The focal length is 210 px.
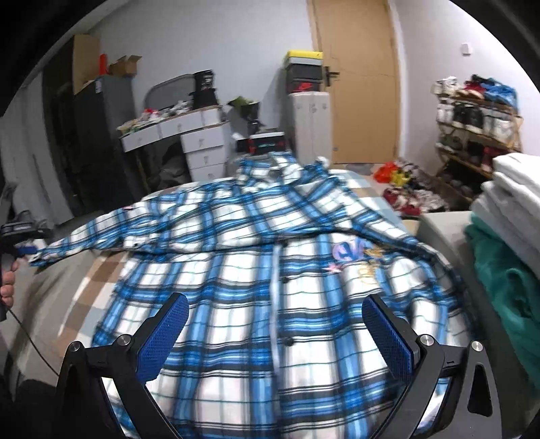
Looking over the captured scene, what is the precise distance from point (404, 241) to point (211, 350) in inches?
11.99

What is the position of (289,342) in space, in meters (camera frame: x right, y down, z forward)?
(0.014, 0.113, 0.190)

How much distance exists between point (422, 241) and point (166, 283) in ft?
1.397

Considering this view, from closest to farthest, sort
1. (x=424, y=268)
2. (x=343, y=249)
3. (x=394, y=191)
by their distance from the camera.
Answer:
(x=424, y=268) < (x=343, y=249) < (x=394, y=191)

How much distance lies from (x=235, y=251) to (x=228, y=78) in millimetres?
1834

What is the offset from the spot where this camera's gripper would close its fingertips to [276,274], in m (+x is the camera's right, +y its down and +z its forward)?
(0.000, 0.021, 0.154)

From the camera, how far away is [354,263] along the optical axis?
10.69 inches

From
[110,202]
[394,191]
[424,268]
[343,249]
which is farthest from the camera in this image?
[110,202]

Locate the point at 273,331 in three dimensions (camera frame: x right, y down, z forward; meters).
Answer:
(-0.002, 0.105, 0.204)

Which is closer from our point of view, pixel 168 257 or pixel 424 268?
pixel 424 268

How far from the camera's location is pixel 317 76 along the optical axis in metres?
1.189

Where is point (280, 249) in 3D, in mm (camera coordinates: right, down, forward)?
(7, 27, 326)

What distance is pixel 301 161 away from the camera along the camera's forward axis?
1.513m

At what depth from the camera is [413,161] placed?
1.574 meters

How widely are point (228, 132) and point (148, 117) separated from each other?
0.766 m

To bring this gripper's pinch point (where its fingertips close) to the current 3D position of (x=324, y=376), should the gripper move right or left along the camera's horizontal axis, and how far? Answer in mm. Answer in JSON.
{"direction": "right", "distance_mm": 44}

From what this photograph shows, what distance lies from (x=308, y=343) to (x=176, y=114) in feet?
5.967

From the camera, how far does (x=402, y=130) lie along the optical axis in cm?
162.6

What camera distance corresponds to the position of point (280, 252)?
32.1 cm

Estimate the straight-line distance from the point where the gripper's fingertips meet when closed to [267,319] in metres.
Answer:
0.111

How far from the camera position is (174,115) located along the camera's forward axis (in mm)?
1344

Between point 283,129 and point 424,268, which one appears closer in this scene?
point 424,268

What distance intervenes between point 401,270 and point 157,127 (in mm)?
1792

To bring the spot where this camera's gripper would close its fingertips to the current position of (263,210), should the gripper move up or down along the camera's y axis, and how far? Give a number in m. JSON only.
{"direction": "up", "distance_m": 0.081}

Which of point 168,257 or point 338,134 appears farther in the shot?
point 338,134

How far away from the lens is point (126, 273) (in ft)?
0.996

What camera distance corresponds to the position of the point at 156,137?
4.448 ft
